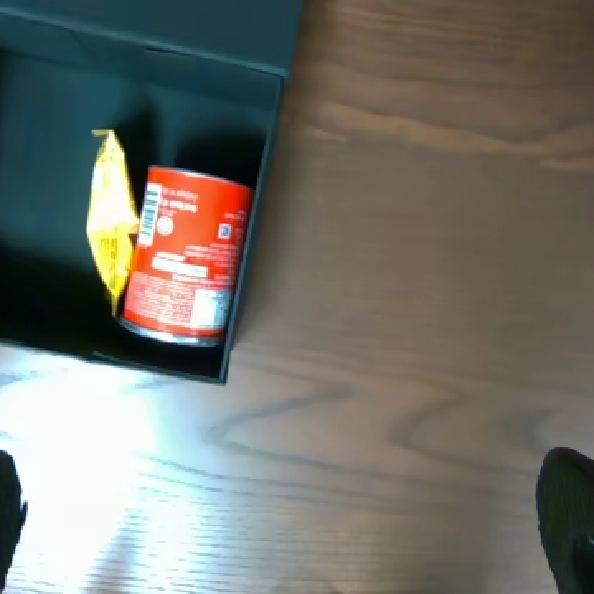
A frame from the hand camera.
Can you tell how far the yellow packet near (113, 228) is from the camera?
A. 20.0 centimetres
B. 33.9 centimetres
B.

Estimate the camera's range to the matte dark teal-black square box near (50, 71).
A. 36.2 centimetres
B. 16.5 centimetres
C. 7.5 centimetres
A.

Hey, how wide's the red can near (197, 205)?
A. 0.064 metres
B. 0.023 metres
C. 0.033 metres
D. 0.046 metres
A.

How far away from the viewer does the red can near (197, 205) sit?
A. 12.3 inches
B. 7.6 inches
A.

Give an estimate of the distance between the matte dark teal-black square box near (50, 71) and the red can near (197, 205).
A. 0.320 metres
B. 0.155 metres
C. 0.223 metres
B.

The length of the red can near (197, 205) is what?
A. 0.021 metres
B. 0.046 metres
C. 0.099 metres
C.

